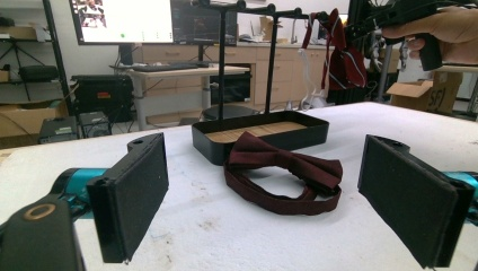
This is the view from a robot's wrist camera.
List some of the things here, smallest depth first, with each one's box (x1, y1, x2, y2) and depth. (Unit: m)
1. maroon bow tie: [224, 132, 343, 215], 0.241 m
2. black jewelry stand: [192, 0, 329, 166], 0.336 m
3. maroon bow tie: [302, 9, 366, 90], 0.380 m
4. computer monitor: [69, 0, 174, 45], 1.374 m
5. black keyboard: [132, 63, 198, 72], 1.656 m
6. computer monitor: [170, 0, 238, 46], 1.815 m
7. cardboard box: [387, 71, 462, 114], 1.841 m
8. cardboard box: [0, 100, 68, 148], 1.890 m
9. cardboard box: [0, 26, 37, 41], 2.119 m
10. cardboard box: [0, 70, 9, 82], 2.141 m
11. wooden drawer cabinet: [138, 44, 198, 63], 2.329 m
12. wooden drawer cabinet: [144, 77, 201, 89], 2.511 m
13. wooden drawer cabinet: [204, 46, 256, 63], 2.591 m
14. wooden drawer cabinet: [257, 47, 298, 61], 2.724 m
15. wooden drawer cabinet: [256, 61, 293, 82], 2.927 m
16. wooden drawer cabinet: [254, 81, 292, 105], 3.002 m

